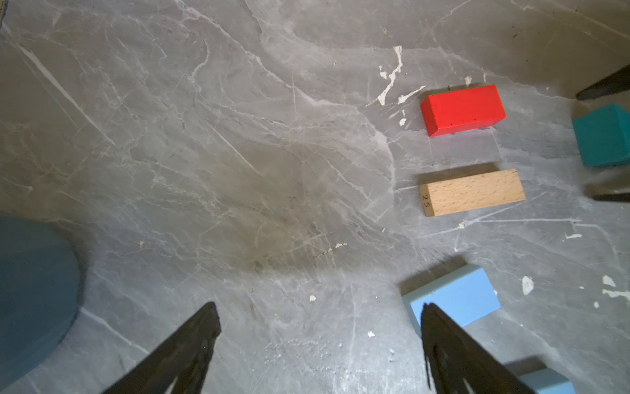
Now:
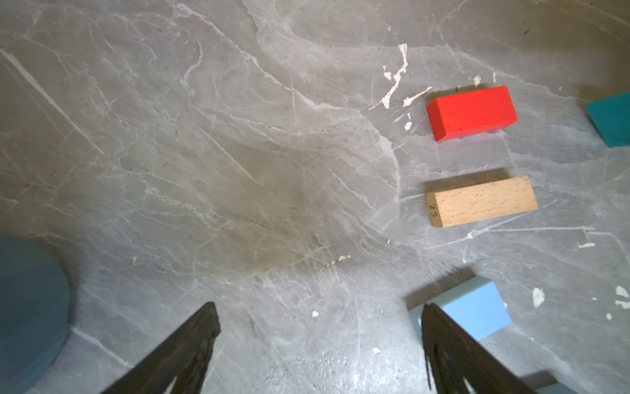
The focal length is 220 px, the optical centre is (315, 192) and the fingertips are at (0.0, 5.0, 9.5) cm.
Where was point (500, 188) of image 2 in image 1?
[489, 180]
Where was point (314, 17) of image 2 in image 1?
[314, 20]
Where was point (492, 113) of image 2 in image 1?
[482, 109]
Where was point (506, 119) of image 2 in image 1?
[495, 115]
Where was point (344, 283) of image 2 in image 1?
[340, 269]
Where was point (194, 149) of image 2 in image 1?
[200, 141]
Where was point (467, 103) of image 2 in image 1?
[458, 101]
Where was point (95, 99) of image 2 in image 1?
[108, 94]
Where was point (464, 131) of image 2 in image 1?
[455, 126]
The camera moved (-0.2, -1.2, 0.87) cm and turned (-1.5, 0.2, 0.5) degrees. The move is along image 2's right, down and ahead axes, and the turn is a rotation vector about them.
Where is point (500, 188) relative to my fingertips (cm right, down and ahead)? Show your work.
Same point in image 1: (489, 180)
Lens distortion: small
With the camera's turn undone = (489, 180) rotated by (1.5, -0.2, -0.5) degrees = (488, 173)
Disparity in y = 173 - 188 = -15 px
Pixels from centre = 173 - 192 = -19 px
Depth = (focal length * move down - pixels from centre * move ahead) / disparity = (220 * (-1.2) - (-19) * 0.87) / (-15) = (-264 - (-16.53)) / (-15) = -247.47 / (-15) = 16.5 cm
Right of the camera = (x - centre x) * depth / focal length = (500 - 315) * 16.5 / 220 = 13.9 cm
Down from the camera = (y - centre y) * depth / focal length = (188 - 192) * 16.5 / 220 = -0.3 cm
From the fingertips = (right, down, depth) - fingertips = (13.9, -0.3, 16.5) - (0.0, 5.0, 9.5) = (13.9, -5.3, 7.0) cm
Between the fingers? no
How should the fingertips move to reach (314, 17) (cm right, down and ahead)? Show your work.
Same point in image 1: (314, 20)
Lens distortion: small
With the camera's turn undone = (314, 20) rotated by (1.5, -0.2, -0.5) degrees = (312, 11)
Disparity in y = 11 - 17 = -6 px, too small to triangulate
Depth: about 19.6 cm
Right of the camera: about -0.2 cm
Down from the camera: about -14.6 cm
From the fingertips = (right, down, depth) - fingertips = (-0.2, -14.6, 19.6) - (0.0, 5.0, 9.5) = (-0.2, -19.6, 10.1) cm
Between the fingers? no
